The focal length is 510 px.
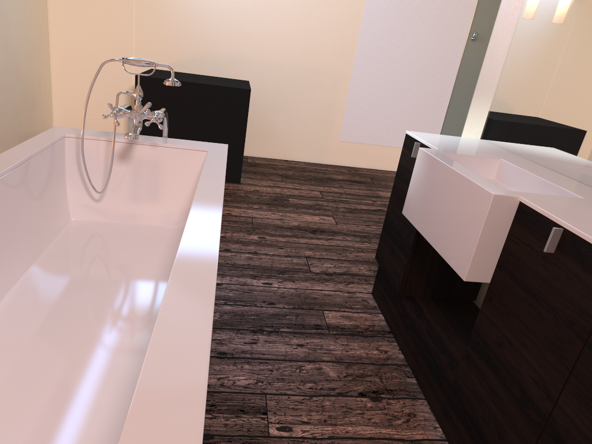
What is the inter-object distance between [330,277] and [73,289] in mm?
1416

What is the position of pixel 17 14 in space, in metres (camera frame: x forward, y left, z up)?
(3.99, 2.17, 1.77)

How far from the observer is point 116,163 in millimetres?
2320

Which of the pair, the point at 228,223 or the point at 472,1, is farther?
the point at 472,1

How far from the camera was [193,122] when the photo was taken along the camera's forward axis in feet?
13.3

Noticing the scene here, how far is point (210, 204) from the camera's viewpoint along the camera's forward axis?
160 centimetres

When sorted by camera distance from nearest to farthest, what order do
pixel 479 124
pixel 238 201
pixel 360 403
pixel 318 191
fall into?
pixel 360 403, pixel 479 124, pixel 238 201, pixel 318 191

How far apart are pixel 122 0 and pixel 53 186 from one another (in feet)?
10.6

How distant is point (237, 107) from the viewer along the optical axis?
4.04 m

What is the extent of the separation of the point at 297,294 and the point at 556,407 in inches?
59.4

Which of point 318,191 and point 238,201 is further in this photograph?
point 318,191

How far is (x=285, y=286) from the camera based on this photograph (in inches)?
103

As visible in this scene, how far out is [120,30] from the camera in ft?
15.6

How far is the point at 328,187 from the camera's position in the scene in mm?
4577

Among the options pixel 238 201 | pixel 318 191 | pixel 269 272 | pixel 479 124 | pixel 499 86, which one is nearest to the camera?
pixel 499 86

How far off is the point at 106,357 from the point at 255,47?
414cm

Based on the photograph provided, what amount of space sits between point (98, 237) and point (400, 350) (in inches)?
54.0

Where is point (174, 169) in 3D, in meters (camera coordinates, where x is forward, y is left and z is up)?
(2.36, 0.56, 0.34)

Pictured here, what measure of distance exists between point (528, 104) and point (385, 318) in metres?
1.11

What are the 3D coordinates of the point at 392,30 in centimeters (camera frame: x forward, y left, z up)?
(499, -94, 206)

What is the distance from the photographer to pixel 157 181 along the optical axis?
2360 millimetres

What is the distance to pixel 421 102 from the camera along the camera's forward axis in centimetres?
529

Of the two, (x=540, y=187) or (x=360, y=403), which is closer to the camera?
(x=540, y=187)
